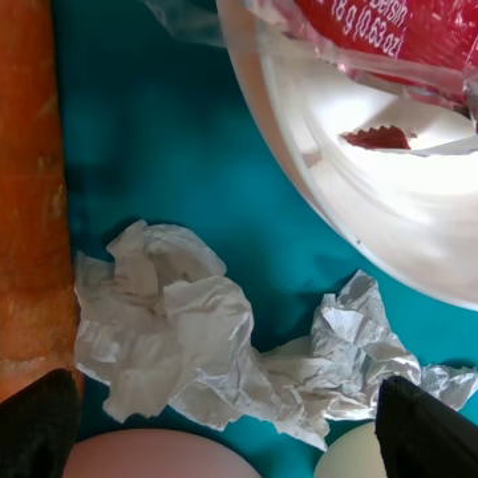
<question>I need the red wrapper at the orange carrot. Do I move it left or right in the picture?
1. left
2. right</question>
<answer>1. left</answer>
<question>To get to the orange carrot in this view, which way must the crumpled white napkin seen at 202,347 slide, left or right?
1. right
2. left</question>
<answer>2. left</answer>
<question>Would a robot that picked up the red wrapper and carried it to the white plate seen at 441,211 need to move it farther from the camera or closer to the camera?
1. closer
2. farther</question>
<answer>2. farther</answer>
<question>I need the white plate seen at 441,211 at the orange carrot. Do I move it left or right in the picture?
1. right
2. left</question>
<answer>2. left</answer>
